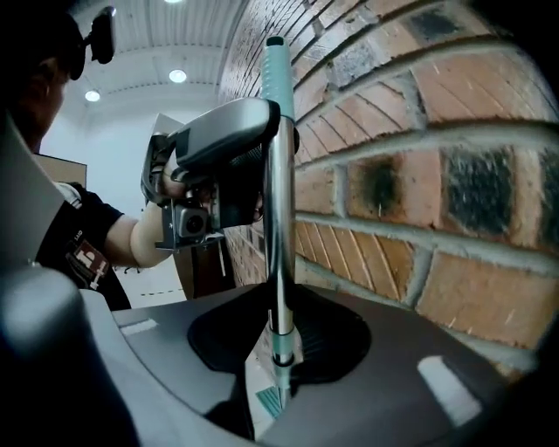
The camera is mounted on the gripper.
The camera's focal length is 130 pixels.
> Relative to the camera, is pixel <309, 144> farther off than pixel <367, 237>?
yes
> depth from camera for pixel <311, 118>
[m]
0.133 m or so.
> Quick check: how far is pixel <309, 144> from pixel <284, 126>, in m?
Close to 0.074 m.
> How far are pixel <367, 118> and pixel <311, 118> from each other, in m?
They're about 0.075 m apart.
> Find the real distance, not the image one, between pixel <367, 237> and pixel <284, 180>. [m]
It's about 0.081 m.
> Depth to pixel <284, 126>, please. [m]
Its depth is about 0.081 m.
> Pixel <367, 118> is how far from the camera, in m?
Maybe 0.079 m.
